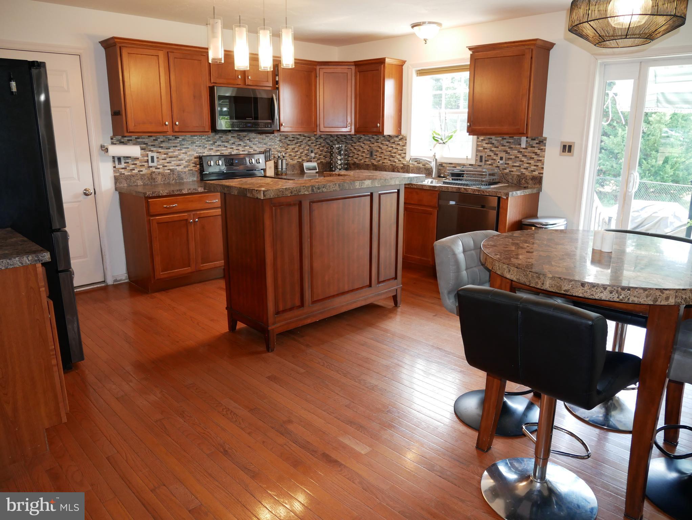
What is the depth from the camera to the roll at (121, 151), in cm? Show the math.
Edges: (101, 149), (140, 150)
Real size parallel to the image plane ≈ 35.5 cm
Size in the image = √((140 − 101)² + (150 − 149)²) = 39 px
Focal length ≈ 480 px
Distance = focal length × real size ÷ size in the image = 480 × 35.5 ÷ 39 = 436.9 cm
